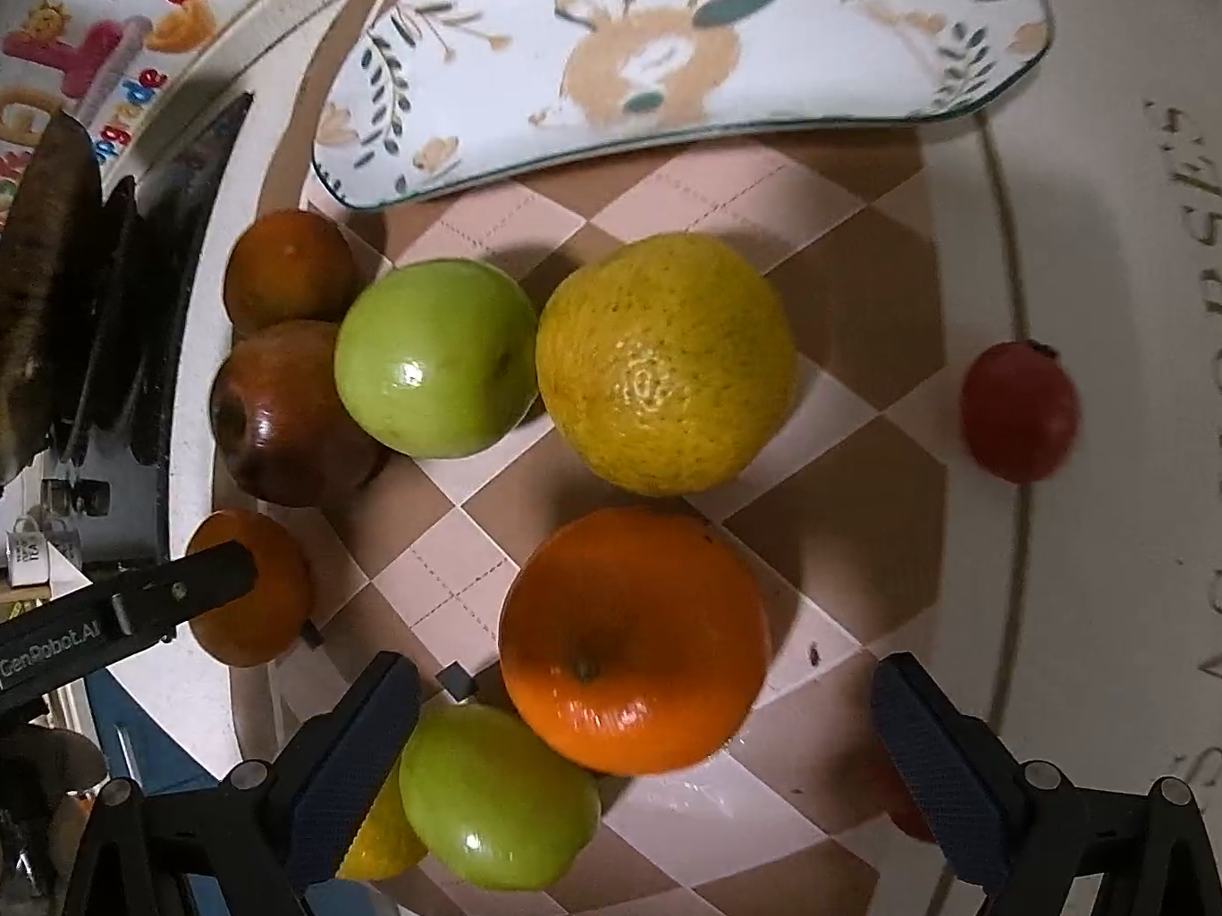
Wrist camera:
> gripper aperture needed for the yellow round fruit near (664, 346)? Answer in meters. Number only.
0.051
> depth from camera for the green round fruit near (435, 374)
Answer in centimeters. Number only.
11.9
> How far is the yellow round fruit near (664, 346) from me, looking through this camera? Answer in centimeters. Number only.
9.5
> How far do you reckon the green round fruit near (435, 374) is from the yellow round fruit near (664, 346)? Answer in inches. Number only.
2.2
